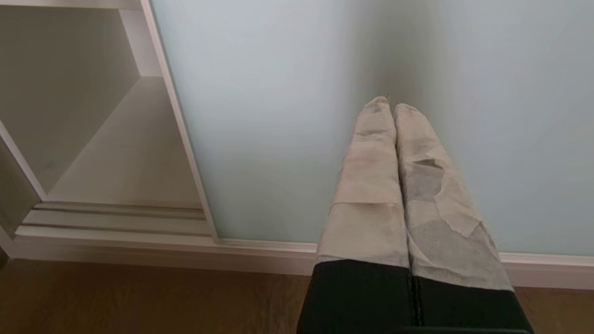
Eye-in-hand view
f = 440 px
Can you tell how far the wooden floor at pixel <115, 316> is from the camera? About 88.6 cm.
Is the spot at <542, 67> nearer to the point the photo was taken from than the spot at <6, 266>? Yes.
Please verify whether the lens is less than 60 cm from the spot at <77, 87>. No.
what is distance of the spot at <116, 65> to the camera About 119.9 cm.
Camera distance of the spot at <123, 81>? About 122.8 cm.
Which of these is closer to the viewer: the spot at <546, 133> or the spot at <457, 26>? The spot at <457, 26>.
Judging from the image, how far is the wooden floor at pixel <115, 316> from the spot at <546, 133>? About 81.8 cm.
